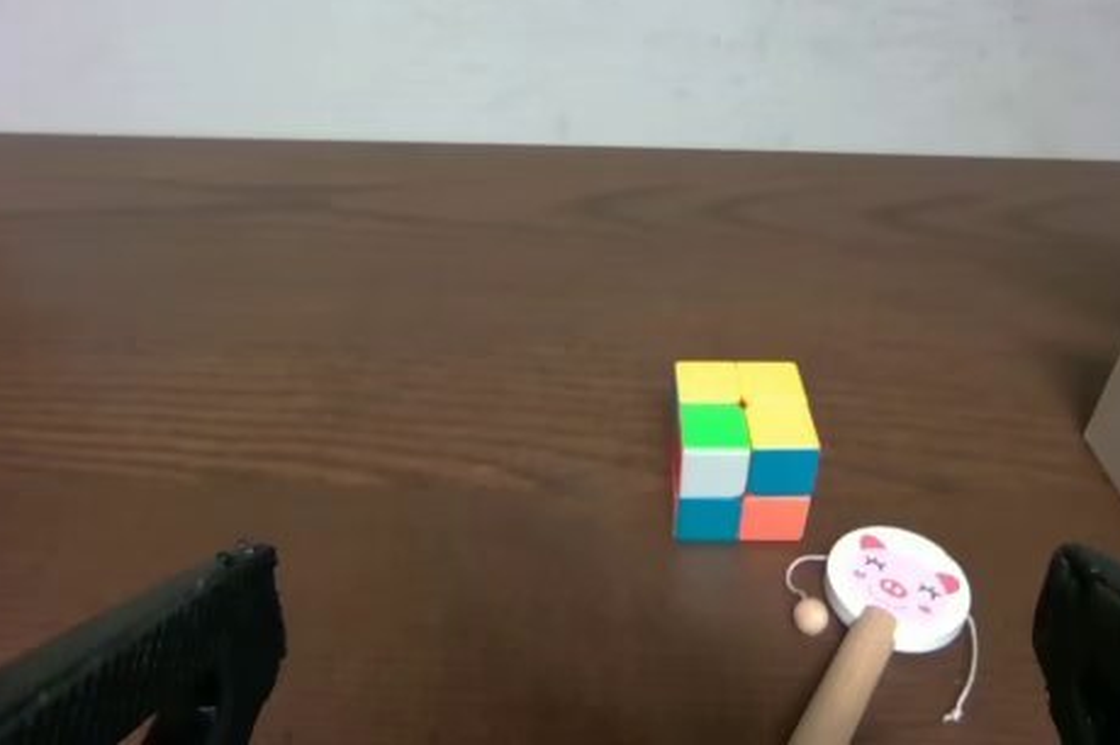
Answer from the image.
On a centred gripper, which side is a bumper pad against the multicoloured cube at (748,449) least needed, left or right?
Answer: left
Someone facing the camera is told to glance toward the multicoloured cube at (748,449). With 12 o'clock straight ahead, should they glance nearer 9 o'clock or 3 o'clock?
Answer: 9 o'clock
